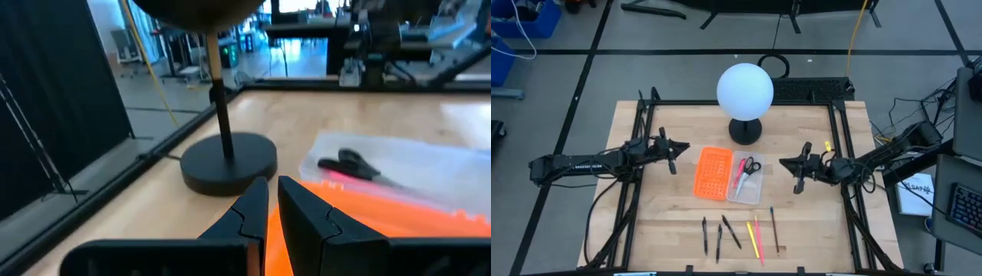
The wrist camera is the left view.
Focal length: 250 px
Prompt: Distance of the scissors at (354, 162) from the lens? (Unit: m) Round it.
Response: Roughly 0.35 metres.

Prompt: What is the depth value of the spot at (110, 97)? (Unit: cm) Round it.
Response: Close to 244 centimetres.

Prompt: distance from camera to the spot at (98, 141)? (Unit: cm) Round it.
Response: Estimated at 230 centimetres.

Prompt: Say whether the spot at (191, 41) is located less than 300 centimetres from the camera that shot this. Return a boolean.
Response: false

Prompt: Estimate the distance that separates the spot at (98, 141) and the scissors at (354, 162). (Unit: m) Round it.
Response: ~2.48 metres

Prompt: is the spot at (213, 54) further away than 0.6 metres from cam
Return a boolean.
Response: false

